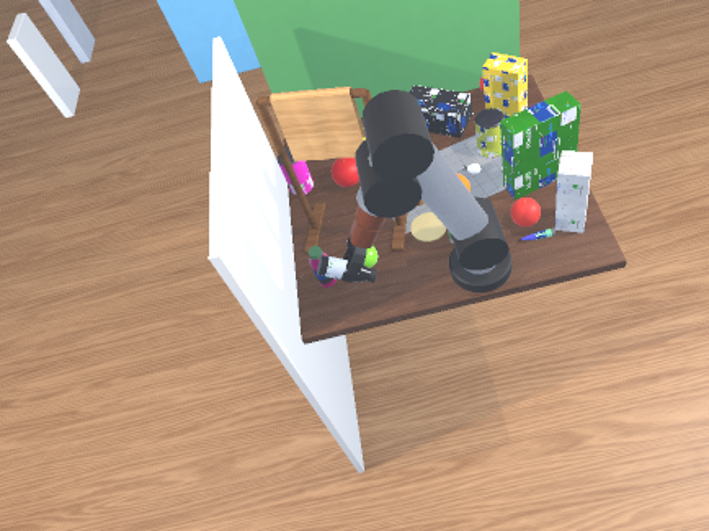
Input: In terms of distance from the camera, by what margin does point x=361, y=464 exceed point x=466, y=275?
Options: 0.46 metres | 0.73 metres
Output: 0.73 metres
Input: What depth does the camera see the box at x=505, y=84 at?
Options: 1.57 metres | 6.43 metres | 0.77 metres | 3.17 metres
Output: 1.57 metres
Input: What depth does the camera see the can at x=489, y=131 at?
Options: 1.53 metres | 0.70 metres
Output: 1.53 metres
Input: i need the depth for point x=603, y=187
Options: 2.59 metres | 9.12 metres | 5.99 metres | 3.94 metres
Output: 2.59 metres
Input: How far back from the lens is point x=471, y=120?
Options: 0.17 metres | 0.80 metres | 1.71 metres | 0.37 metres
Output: 1.71 metres
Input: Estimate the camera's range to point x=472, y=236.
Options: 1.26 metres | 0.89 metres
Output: 1.26 metres
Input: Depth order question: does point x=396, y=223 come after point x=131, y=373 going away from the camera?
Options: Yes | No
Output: No
